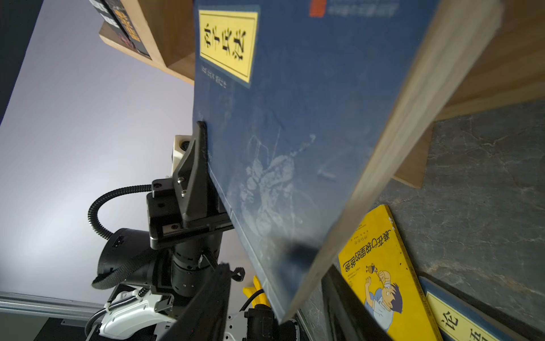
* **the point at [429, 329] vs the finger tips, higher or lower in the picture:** lower
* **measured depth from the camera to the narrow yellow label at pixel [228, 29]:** 11 cm
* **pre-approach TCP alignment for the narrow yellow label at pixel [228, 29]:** left: 3 cm, up: 10 cm
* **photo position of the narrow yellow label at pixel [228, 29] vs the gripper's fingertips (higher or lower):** higher
